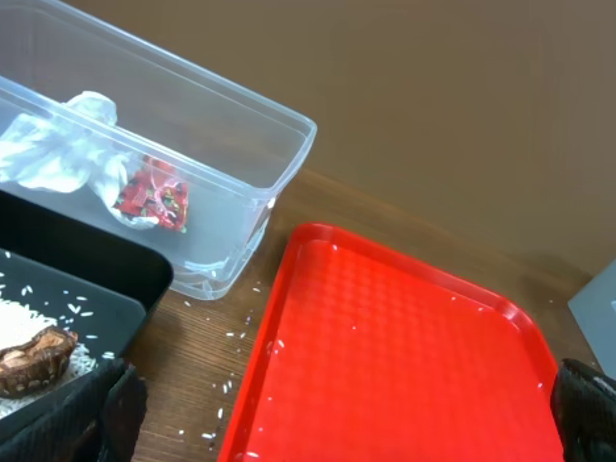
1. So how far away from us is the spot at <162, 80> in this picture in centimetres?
44.9 cm
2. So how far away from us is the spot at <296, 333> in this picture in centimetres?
34.7 cm
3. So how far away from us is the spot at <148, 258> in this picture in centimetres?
30.1 cm
